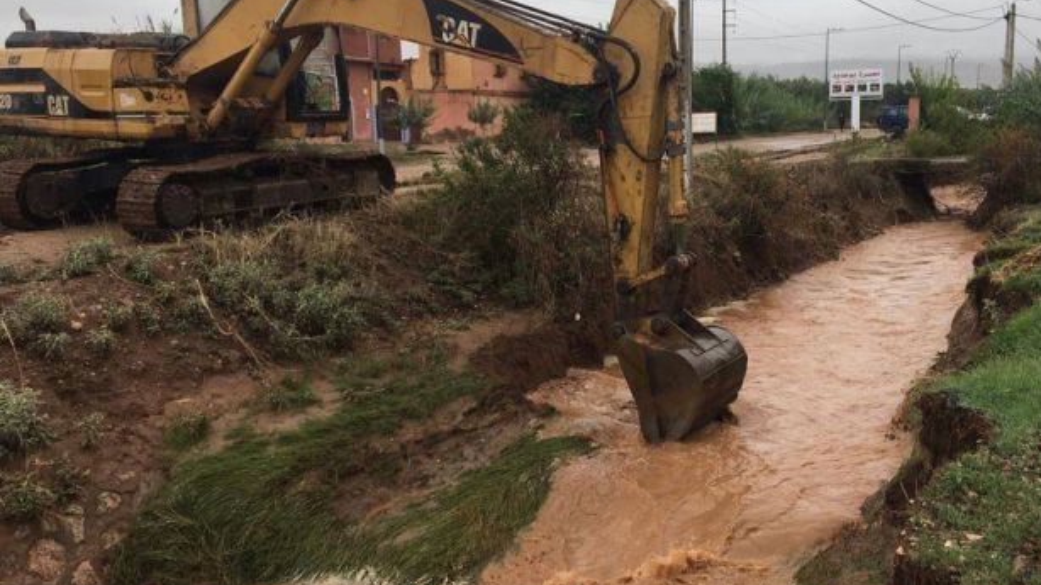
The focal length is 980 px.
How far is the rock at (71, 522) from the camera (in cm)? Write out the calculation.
Edge pixels: (70, 506), (78, 544)
Actual span ≈ 26.9 cm
Span in the image = sqrt((78 - 70)^2 + (544 - 506)^2) = 39 px
Distance = focal length * actual span / span in the image = 980 * 26.9 / 39 = 675.9 cm
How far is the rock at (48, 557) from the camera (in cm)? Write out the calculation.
Edge pixels: (46, 539), (46, 581)
Actual span ≈ 28.1 cm
Span in the image = 581 - 539 = 42 px
Distance = focal length * actual span / span in the image = 980 * 28.1 / 42 = 655.7 cm
